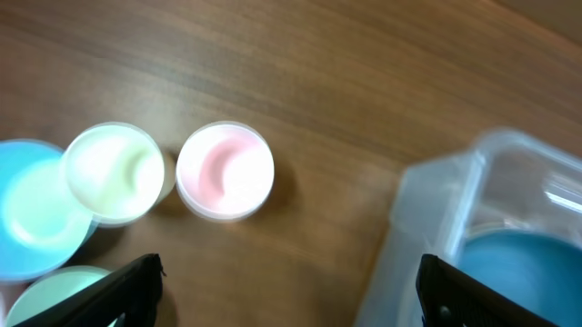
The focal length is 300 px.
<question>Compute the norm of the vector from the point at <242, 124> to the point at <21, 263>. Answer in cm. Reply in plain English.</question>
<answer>The distance separating the point at <242, 124> and the point at <21, 263> is roughly 25.4 centimeters.</answer>
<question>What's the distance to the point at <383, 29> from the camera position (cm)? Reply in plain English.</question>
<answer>From the lens, the point at <383, 29> is about 35.4 centimeters away.</answer>
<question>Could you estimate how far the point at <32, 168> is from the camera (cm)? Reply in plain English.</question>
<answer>The point at <32, 168> is at a depth of 30.1 centimeters.</answer>
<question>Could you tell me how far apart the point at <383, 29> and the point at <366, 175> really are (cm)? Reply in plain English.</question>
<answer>The point at <366, 175> lies at a distance from the point at <383, 29> of about 17.8 centimeters.</answer>
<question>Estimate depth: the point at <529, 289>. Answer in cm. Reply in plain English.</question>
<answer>Relative to the camera, the point at <529, 289> sits at a depth of 31.1 centimeters.</answer>
